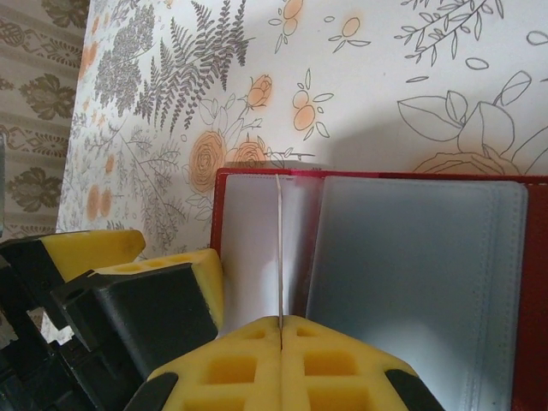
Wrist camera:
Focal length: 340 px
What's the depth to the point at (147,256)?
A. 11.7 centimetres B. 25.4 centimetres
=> B.
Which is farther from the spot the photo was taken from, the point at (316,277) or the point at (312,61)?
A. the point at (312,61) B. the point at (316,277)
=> A.
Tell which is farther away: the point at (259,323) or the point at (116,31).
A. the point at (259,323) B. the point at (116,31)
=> B.
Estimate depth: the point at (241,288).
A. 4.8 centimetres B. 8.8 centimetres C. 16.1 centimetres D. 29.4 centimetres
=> C.
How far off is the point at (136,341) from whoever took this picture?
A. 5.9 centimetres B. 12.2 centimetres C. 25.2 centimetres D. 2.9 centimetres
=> B.
